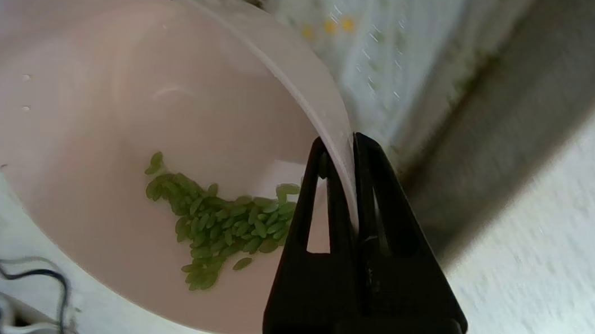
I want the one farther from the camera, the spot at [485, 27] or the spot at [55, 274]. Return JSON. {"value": "spot at [55, 274]"}
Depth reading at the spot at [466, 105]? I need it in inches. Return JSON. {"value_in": 14.5}
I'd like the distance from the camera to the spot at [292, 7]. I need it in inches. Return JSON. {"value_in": 15.5}
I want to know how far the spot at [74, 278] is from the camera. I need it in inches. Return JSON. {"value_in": 16.8}
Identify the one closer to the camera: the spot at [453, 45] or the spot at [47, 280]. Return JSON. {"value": "spot at [453, 45]"}
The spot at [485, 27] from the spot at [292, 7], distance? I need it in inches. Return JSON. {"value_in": 7.8}
